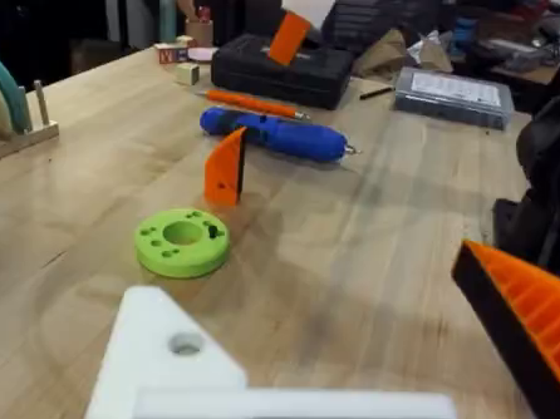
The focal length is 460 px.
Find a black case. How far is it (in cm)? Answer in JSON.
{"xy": [306, 82], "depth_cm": 76.0}
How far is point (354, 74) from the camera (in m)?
1.438
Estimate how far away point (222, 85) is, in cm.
81.4
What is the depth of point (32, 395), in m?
0.306
